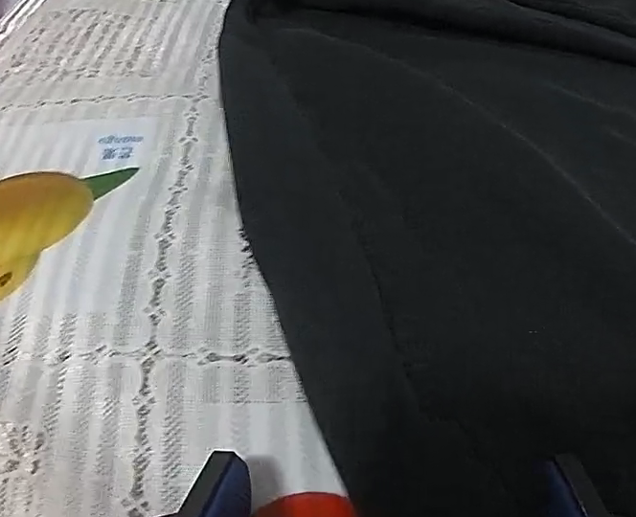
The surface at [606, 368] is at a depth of 13.1 centimetres.
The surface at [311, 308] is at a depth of 14.8 centimetres.
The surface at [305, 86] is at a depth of 21.4 centimetres.
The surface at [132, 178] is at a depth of 19.1 centimetres.
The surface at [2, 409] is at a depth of 12.7 centimetres.
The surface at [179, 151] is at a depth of 20.3 centimetres.
